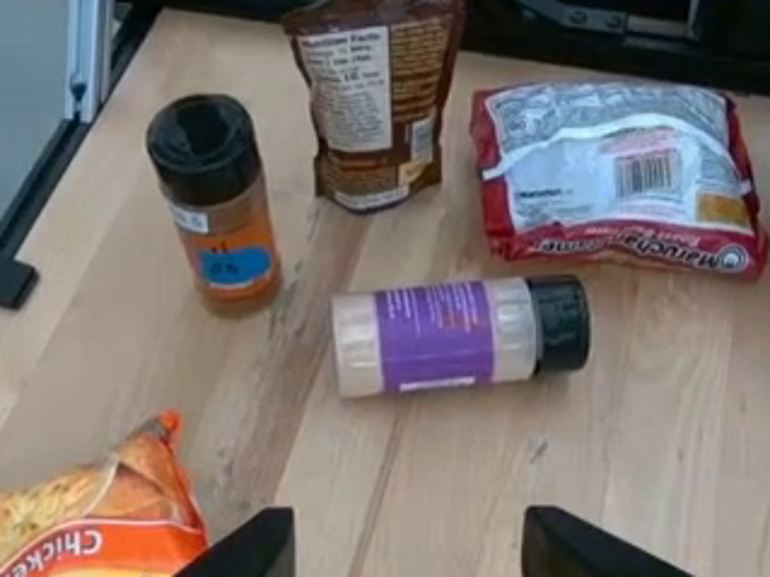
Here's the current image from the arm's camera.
How wide should I open the fingers to get around the orange spice bottle in m? Reply in plain English.
Answer: A grasp on the orange spice bottle requires a jaw opening of about 0.040m.
I'd like to know the width of the purple-labelled shaker. I need it in m. Reply in plain English.
Answer: The real width of the purple-labelled shaker is roughly 0.046m.
What would the purple-labelled shaker measure tip to tip in m? Reply in plain English.
Answer: The real-world length of the purple-labelled shaker comes to approximately 0.113m.
In the real world, how long is the orange spice bottle in m? Reply in plain English.
Answer: The span of the orange spice bottle along its longest direction is 0.105m.
